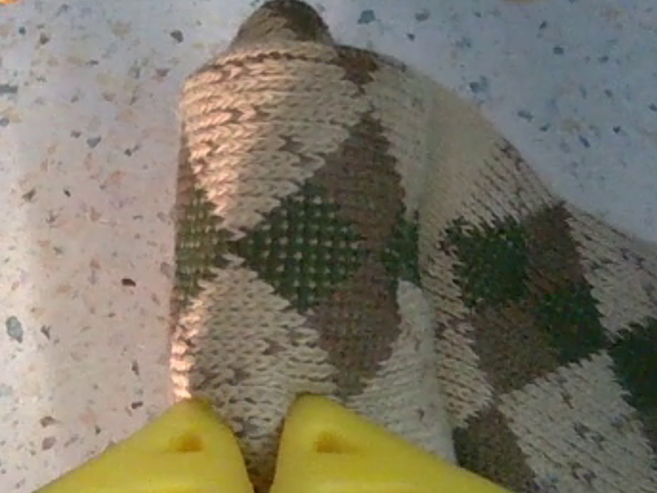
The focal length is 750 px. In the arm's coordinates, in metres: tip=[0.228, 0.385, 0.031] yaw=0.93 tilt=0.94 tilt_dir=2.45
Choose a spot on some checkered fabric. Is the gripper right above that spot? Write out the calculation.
Checkered fabric: pixel (379, 260)
Going straight down, the gripper lands at: (256, 472)
Offset right in the picture ~ 0.013 m
Offset up in the picture ~ 0.022 m
Picture right, in the arm's axes = (cos(yaw), sin(yaw)) = (cos(0.93), sin(0.93)) = (0.598, 0.802)
Picture up, in the arm's axes = (-sin(yaw), cos(yaw)) = (-0.802, 0.598)
Move = offset right * picture right + offset up * picture up = 0.013 * (0.598, 0.802) + 0.022 * (-0.802, 0.598) = (-0.010, 0.024) m
Target = tip + move = (0.228, 0.385) + (-0.010, 0.024) = (0.218, 0.409) m
Length of the move = sqrt((-0.010)**2 + 0.024**2) = 0.026 m
Lined up (within 0.02 m)? 0.026 >= 0.02, so no
